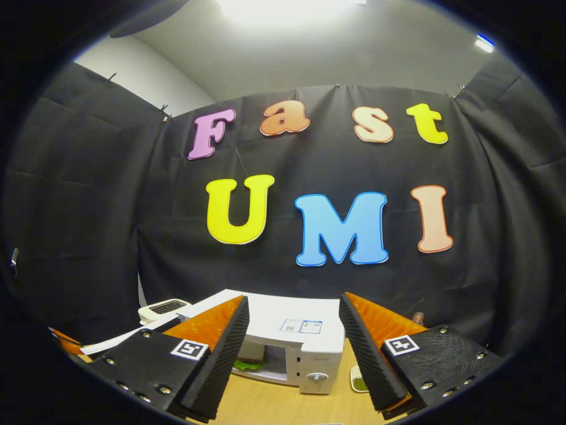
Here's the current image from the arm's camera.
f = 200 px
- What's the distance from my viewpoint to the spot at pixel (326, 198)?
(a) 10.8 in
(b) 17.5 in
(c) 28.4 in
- c
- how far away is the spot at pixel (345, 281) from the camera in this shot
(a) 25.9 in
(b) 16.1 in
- a
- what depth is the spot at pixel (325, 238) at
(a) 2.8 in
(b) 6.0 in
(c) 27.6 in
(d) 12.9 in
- c
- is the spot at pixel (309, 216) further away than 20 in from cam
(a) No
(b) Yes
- b
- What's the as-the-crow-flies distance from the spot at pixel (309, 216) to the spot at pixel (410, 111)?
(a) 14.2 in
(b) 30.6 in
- b
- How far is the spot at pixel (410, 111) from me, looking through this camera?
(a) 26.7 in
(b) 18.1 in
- a
